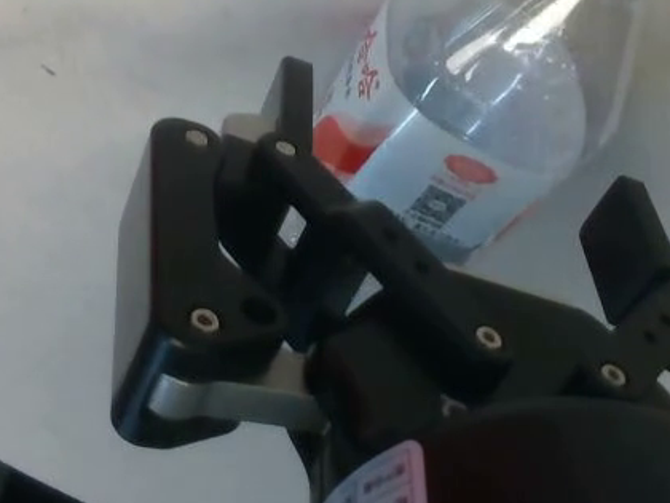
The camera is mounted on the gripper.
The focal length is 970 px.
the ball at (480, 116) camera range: not in the image
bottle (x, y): (498, 99)
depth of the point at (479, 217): 25.6 cm
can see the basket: no
